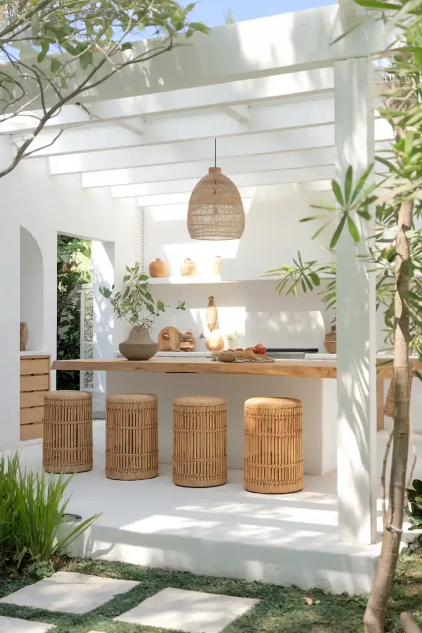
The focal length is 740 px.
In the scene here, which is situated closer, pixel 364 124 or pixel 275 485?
pixel 364 124

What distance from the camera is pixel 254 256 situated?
9.83 m

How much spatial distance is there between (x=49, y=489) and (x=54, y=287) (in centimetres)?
479

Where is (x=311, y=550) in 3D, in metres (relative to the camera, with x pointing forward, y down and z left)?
(3.76, 1.19, -0.51)

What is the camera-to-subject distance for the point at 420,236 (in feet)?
10.4

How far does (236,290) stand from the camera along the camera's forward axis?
1066cm

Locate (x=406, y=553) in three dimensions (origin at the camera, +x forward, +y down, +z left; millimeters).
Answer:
(3910, 1253, -1036)

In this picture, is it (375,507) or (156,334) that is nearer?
(375,507)

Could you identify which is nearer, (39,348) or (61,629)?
(61,629)

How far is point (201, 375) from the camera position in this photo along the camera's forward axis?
6.36m

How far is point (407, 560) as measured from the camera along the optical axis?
3.82 metres

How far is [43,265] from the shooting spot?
8.37 m

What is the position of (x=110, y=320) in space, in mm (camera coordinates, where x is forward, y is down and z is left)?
(10398, 56, 1417)

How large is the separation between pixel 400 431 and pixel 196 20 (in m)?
2.60

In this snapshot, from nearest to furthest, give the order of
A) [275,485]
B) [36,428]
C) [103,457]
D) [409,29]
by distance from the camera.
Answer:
[409,29] → [275,485] → [103,457] → [36,428]

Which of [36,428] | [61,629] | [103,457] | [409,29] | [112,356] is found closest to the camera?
[409,29]

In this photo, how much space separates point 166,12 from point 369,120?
47.6 inches

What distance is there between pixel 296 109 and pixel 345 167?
110 inches

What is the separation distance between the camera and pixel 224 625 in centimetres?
322

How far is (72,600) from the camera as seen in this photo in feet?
11.6

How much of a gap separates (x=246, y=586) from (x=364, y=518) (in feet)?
2.34

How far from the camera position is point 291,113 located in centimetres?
661

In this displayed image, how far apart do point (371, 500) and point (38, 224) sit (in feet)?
18.3
